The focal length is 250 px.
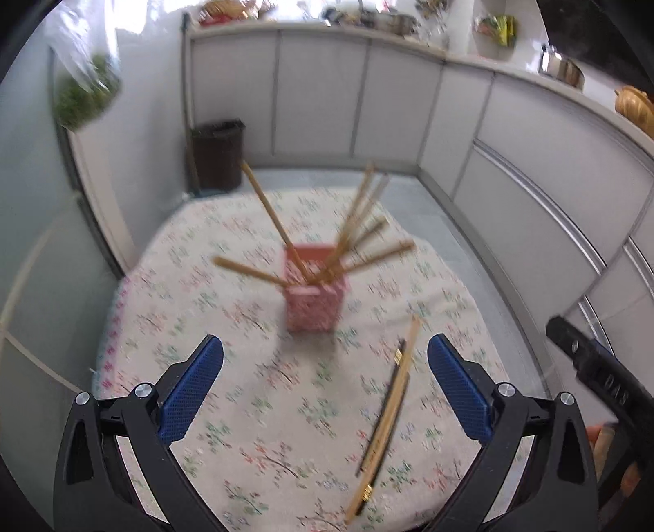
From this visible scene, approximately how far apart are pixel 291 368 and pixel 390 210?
929 millimetres

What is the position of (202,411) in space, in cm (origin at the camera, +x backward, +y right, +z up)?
(-24.2, -15.1, -17.3)

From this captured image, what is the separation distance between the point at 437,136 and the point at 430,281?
1.023 metres

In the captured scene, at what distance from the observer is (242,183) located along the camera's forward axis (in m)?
1.110

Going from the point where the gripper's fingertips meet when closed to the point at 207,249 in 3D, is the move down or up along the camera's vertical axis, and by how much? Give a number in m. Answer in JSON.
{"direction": "up", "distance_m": 0.069}

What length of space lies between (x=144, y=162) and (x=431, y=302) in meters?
0.869

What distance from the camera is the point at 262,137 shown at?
1.091 m

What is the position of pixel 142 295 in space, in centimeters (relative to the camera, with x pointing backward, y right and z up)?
(-33.8, -30.8, -4.7)

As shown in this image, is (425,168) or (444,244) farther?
(425,168)

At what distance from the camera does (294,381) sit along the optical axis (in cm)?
29.0

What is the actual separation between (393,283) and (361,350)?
143 millimetres

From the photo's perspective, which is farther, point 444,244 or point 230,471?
point 444,244

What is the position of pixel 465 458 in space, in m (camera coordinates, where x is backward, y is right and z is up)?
(-0.218, 0.180, -0.248)

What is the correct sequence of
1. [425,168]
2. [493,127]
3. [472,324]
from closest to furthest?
[472,324] < [493,127] < [425,168]

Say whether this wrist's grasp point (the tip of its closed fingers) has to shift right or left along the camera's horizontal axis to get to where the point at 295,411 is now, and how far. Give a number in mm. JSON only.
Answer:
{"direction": "left", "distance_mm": 37}

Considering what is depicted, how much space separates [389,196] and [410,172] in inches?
13.24

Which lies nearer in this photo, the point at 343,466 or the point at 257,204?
the point at 343,466

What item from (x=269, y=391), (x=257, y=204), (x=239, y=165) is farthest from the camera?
(x=239, y=165)

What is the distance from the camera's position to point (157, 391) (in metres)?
0.061

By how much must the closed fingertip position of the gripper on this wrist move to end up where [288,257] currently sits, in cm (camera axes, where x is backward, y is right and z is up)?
(-17.9, -4.7, 4.7)

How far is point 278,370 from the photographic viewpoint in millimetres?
298

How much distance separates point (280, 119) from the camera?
103.7cm

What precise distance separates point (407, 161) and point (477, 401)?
1.454 m

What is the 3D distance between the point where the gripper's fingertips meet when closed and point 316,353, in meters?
0.207

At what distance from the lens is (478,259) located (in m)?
0.920

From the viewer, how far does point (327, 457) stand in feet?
0.744

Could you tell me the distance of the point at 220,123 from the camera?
95.6 centimetres
